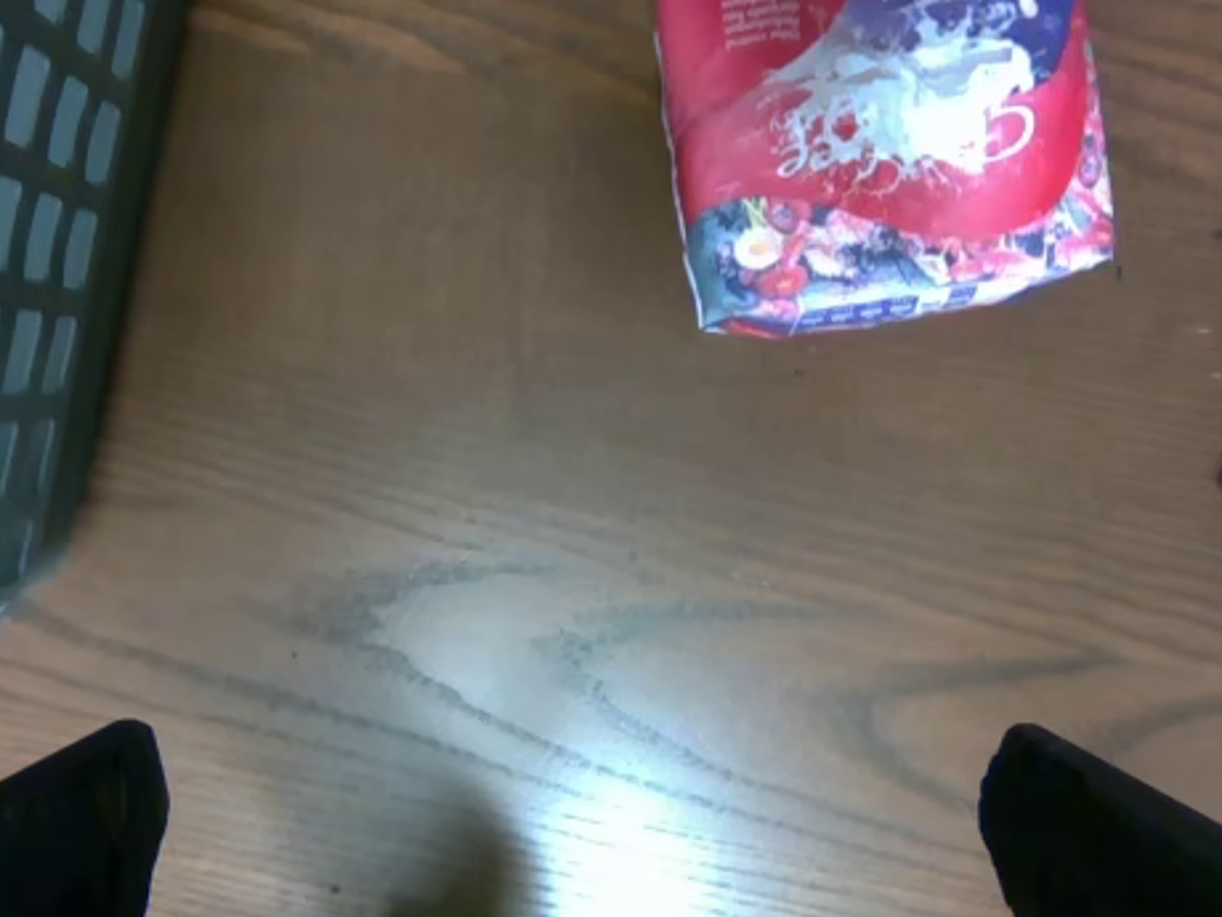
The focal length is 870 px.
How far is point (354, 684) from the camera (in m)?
0.348
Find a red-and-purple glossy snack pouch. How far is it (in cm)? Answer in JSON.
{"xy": [888, 123], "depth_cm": 26.2}
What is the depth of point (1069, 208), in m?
0.268
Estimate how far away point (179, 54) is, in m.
0.336
